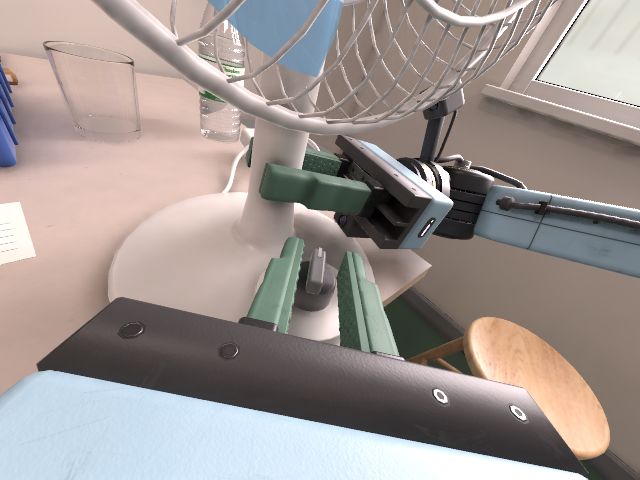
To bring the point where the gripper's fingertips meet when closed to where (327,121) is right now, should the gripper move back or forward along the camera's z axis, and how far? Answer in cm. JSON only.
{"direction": "back", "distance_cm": 3.2}

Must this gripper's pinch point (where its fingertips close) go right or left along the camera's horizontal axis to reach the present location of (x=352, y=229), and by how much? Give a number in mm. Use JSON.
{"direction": "right", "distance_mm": 28}

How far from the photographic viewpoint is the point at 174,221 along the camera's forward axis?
0.677 ft

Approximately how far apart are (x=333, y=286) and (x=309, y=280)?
2.2 centimetres

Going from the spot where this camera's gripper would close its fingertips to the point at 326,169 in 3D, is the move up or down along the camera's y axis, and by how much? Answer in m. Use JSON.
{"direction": "up", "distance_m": 0.070}

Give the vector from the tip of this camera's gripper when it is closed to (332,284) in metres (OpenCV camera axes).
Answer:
(0.007, 0.017, 0.004)

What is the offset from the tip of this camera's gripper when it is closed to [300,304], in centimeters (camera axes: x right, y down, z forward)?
(-1.3, 2.8, -0.1)

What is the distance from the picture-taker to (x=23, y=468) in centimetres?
3.2

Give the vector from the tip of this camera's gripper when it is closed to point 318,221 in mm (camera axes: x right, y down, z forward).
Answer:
(-2, -31, 109)

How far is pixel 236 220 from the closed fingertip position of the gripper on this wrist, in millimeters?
89

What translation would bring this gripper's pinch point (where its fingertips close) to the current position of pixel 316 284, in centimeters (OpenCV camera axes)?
(-0.3, 1.4, -1.2)

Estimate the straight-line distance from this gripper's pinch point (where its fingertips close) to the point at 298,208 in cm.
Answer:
13.3

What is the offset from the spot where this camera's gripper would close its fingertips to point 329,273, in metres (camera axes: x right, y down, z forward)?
(0.006, 0.011, 0.011)

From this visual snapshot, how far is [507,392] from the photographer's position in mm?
66

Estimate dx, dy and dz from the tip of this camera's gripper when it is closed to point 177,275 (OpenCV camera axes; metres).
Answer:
(-0.095, 0.012, 0.012)

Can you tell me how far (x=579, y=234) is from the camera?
8.41 inches

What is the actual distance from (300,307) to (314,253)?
3.4cm

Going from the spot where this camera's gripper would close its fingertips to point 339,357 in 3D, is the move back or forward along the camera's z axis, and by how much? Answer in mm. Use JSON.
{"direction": "back", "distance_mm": 91}

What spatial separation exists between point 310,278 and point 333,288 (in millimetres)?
21

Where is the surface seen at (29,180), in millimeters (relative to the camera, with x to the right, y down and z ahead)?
(-271, -56, 232)
